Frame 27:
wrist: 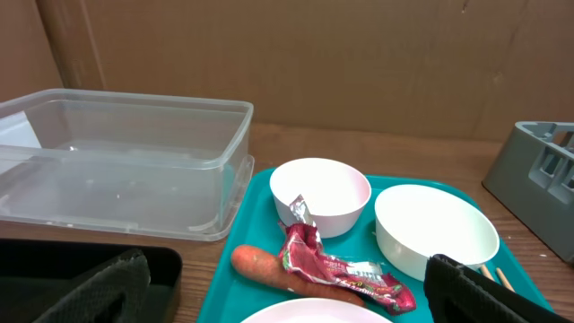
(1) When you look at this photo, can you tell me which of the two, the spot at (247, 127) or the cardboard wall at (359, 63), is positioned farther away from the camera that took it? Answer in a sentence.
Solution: The farther one is the cardboard wall at (359, 63).
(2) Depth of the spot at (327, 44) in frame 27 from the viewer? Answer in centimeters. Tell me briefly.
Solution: Close to 54 cm.
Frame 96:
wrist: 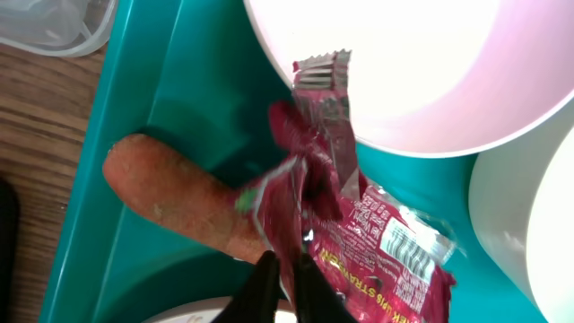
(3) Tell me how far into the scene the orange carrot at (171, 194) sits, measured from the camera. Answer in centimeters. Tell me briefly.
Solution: Roughly 11 cm from the viewpoint.
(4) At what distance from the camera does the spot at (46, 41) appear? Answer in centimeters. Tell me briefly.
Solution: 11 cm or so.
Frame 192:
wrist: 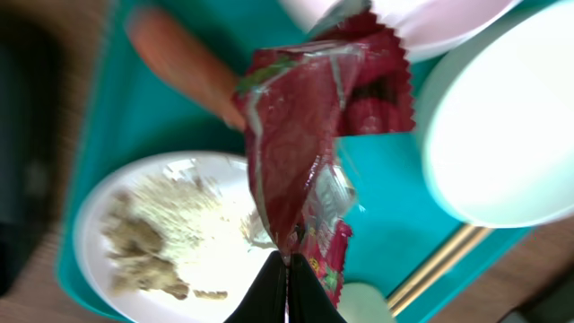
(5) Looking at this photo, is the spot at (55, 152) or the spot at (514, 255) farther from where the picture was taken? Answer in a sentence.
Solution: The more distant is the spot at (514, 255).
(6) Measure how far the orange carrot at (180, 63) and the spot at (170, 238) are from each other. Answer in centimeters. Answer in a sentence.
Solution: It's about 12 cm.
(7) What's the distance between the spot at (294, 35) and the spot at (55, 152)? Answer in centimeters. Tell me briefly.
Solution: About 17 cm apart.
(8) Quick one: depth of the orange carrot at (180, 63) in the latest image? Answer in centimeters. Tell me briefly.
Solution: 14 cm or so.
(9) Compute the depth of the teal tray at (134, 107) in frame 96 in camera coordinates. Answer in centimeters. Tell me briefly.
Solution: About 12 cm.
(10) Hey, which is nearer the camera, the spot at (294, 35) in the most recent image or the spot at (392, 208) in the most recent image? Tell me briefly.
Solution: the spot at (294, 35) in the most recent image
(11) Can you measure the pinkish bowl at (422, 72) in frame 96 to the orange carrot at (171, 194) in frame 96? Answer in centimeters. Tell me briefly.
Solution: Roughly 12 cm in a straight line.
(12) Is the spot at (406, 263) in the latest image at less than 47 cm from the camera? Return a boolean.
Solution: true
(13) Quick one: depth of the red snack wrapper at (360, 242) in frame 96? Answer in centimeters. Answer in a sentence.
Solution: It's 12 cm away.
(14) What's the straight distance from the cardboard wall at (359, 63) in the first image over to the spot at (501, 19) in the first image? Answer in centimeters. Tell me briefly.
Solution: roughly 25 cm
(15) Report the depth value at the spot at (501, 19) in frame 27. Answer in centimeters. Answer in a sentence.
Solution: The depth is 50 cm.
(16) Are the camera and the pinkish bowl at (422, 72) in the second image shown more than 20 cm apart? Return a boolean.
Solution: false
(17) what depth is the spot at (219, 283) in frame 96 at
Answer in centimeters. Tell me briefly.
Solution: Roughly 14 cm from the viewpoint.
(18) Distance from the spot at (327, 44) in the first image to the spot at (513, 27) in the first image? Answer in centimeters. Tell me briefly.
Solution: 32 cm or so.
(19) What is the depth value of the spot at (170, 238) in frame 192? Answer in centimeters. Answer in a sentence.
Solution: That's 20 cm.
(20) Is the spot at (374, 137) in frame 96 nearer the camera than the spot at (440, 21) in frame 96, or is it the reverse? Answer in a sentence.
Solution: That's the spot at (374, 137) in frame 96.
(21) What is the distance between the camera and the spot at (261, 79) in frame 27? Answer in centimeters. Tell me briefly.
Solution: Maybe 59 cm.
